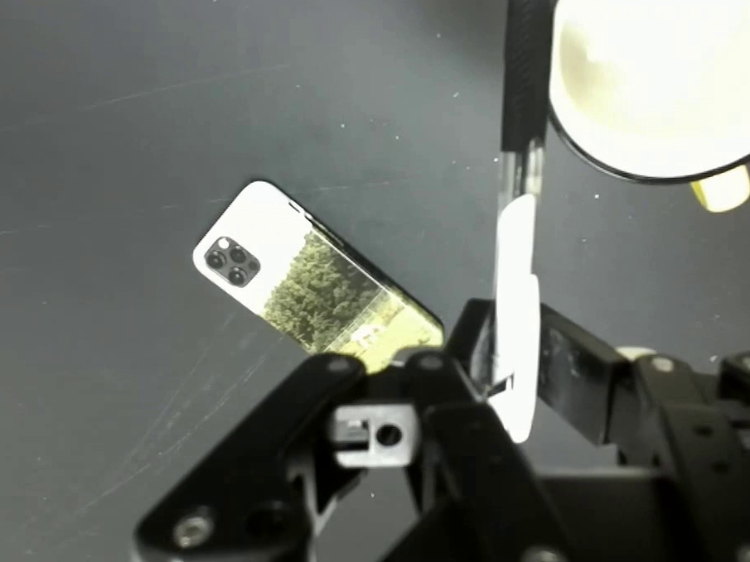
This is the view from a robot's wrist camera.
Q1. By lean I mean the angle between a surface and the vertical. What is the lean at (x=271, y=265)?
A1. 88 degrees

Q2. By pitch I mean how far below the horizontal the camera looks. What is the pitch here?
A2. 56 degrees

